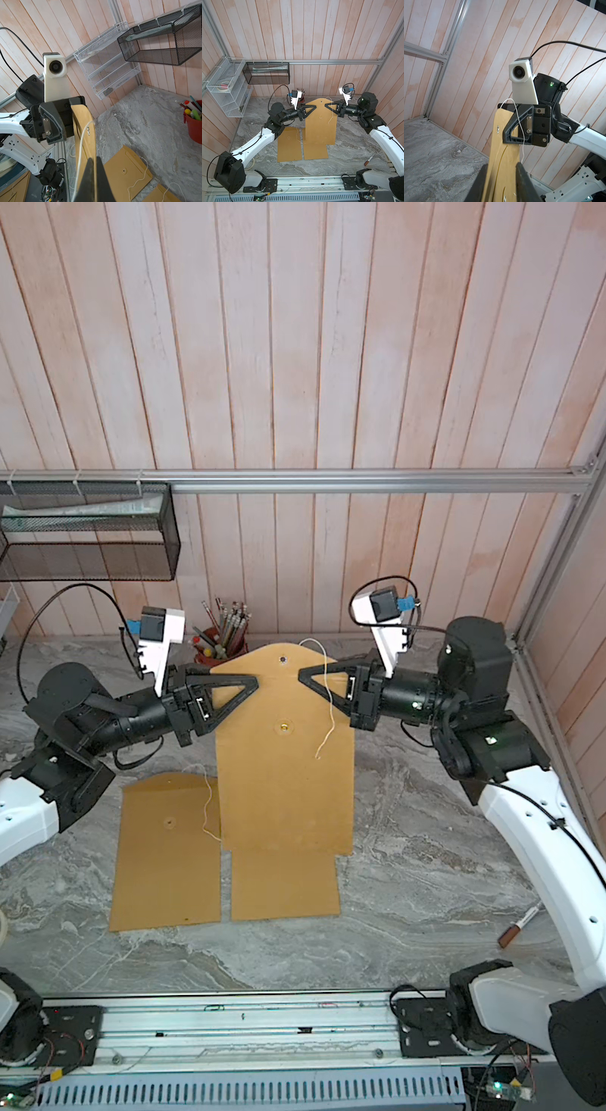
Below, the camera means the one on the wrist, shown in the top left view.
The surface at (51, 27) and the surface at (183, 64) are 71 centimetres apart.
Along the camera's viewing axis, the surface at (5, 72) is 60 centimetres out.
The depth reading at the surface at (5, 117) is 33 centimetres.
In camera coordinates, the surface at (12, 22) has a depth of 55 centimetres.
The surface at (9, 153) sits 40 centimetres from the camera.
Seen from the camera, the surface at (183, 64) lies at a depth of 56 centimetres.
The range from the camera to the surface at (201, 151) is 41 centimetres.
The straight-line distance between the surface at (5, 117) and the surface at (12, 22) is 50 centimetres.
